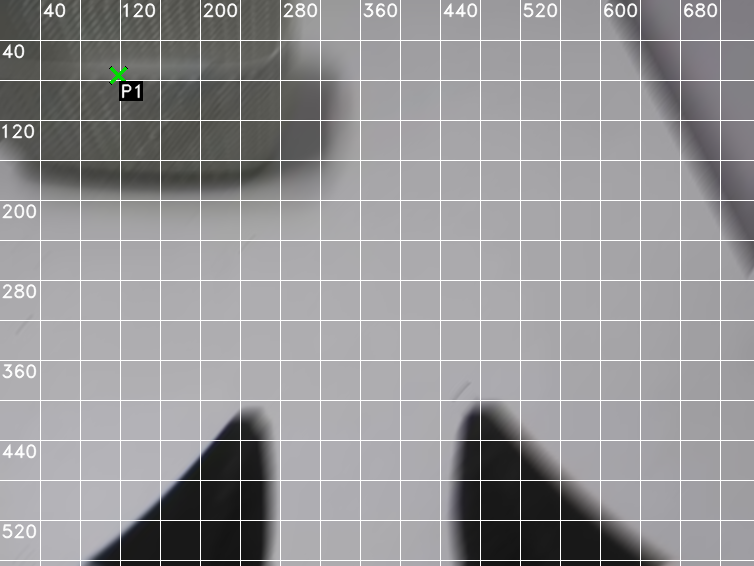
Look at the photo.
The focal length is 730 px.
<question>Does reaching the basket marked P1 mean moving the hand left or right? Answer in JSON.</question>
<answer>{"answer": "left"}</answer>
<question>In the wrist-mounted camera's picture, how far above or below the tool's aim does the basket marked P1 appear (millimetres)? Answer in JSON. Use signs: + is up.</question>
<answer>{"up_mm": 26}</answer>
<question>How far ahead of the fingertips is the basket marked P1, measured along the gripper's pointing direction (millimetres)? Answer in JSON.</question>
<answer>{"answer_mm": 323}</answer>
